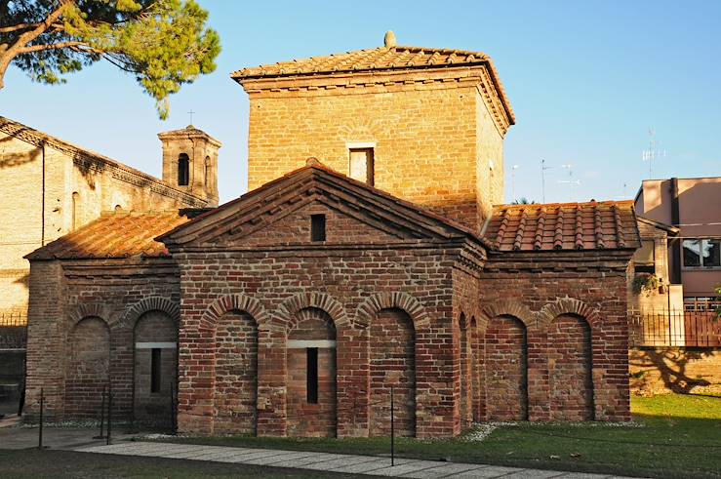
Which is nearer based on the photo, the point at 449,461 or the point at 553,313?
the point at 449,461

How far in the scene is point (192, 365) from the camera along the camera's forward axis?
52.9ft

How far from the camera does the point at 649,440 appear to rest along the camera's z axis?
14945 mm

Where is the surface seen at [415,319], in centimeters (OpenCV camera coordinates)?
(100, 146, 1548)

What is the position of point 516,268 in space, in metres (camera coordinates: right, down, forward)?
(3.34, 0.63, 18.11)

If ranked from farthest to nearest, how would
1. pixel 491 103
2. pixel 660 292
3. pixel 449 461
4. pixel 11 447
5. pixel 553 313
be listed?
pixel 660 292, pixel 491 103, pixel 553 313, pixel 11 447, pixel 449 461

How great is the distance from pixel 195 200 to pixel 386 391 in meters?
25.1

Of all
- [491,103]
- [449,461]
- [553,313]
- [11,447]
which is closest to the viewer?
[449,461]

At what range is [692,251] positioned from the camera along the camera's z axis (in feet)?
137

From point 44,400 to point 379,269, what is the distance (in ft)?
28.2

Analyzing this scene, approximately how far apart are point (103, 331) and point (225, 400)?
4.75 metres

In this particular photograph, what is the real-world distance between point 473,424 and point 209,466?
6920 millimetres

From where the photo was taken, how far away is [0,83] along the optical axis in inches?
781

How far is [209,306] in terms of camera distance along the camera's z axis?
16203mm

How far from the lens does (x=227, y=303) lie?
1617cm

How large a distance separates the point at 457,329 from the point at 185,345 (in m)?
5.16

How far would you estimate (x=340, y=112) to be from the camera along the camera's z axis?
20344 millimetres

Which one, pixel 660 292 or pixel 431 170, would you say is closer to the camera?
pixel 431 170

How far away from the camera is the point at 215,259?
53.5ft

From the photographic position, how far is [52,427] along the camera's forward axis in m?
18.1

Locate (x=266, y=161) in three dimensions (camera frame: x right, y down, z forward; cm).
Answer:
(-227, -190, 2058)

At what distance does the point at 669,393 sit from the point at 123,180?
66.1 feet

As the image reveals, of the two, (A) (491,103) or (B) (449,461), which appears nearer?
(B) (449,461)
